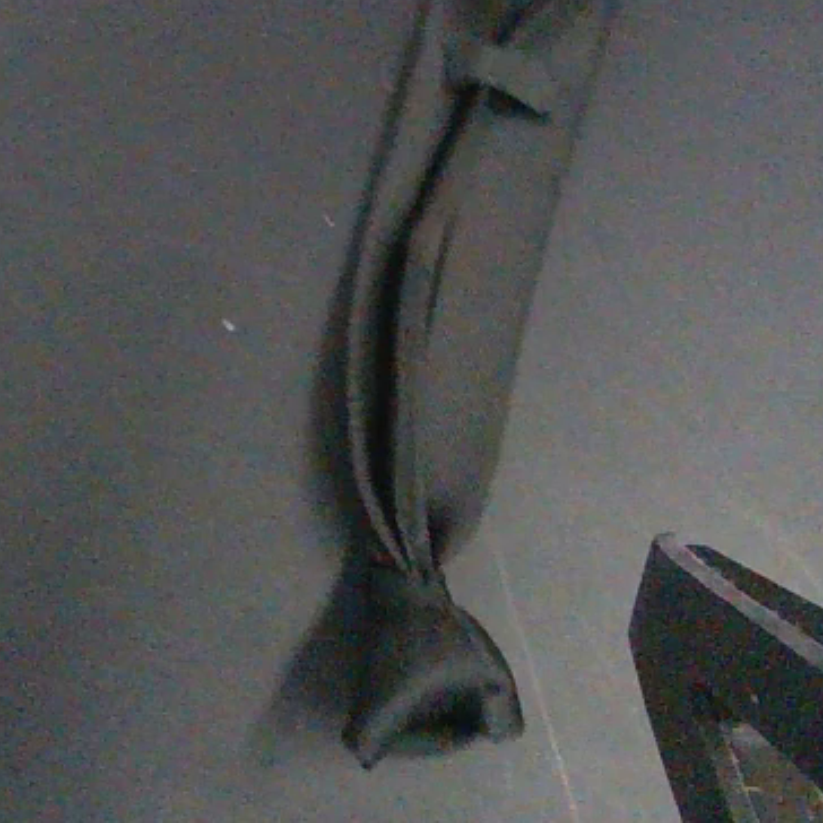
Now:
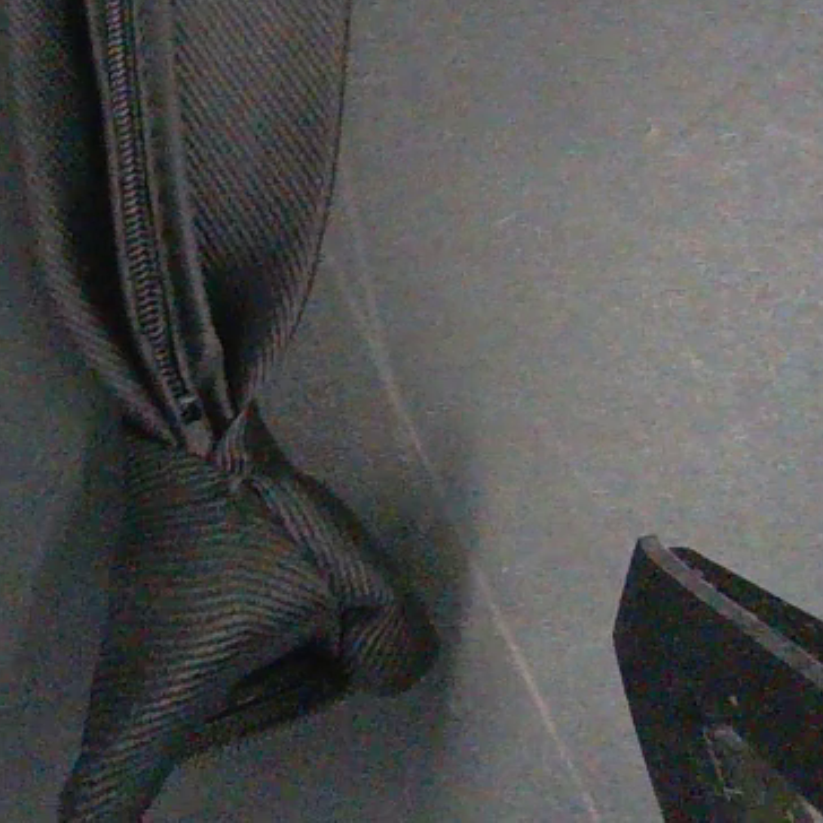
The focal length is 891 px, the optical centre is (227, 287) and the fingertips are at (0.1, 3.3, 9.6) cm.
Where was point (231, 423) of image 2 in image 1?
[434, 578]
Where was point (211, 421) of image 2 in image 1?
[422, 574]
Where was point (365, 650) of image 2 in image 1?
[492, 710]
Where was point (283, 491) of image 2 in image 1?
[461, 616]
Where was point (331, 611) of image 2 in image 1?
[482, 682]
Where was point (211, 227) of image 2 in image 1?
[430, 477]
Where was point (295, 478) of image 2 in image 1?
[464, 615]
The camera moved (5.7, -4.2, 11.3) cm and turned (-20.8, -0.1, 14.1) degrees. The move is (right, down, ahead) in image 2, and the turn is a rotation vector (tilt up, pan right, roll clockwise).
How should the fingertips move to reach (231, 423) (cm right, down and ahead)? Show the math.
In image 1: (434, 578)
Lens distortion: small
With the camera's turn undone = (434, 578) rotated by (20.8, 0.1, -14.1) degrees = (451, 192)
Shift in y = 192 - 423 = -231 px
Pixels from centre = 192 - 287 = -95 px
Depth = (focal length * move down - pixels from centre * move ahead) / shift = (891 * (-4.2) - (-95) * 11.3) / (-231) = (-3742.2 - (-1073.5)) / (-231) = -2668.7 / (-231) = 11.6 cm
Right of the camera = (x - centre x) * depth / focal length = (231 - 227) * 11.6 / 891 = 0.1 cm
Down from the camera = (y - centre y) * depth / focal length = (423 - 287) * 11.6 / 891 = 1.8 cm
From the fingertips = (right, down, depth) - fingertips = (0.1, 1.8, 11.6) - (0.1, 3.3, 9.6) = (0.0, -1.5, 2.0) cm
Would closing now pinch that exact spot? no
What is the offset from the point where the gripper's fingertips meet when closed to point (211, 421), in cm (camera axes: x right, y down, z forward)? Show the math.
In image 1: (422, 574)
Lens distortion: small
With the camera's turn undone = (422, 574) rotated by (20.8, 0.1, -14.1) degrees = (439, 191)
Shift in y = 191 - 421 = -230 px
Pixels from centre = 191 - 287 = -96 px
Depth = (focal length * move down - pixels from centre * move ahead) / shift = (891 * (-4.2) - (-96) * 11.3) / (-230) = (-3742.2 - (-1084.8)) / (-230) = -2657.4 / (-230) = 11.6 cm
Right of the camera = (x - centre x) * depth / focal length = (211 - 227) * 11.6 / 891 = -0.2 cm
Down from the camera = (y - centre y) * depth / focal length = (421 - 287) * 11.6 / 891 = 1.7 cm
From the fingertips = (right, down, depth) - fingertips = (-0.2, 1.7, 11.6) - (0.1, 3.3, 9.6) = (-0.3, -1.6, 2.0) cm
Would closing now pinch that exact spot? no
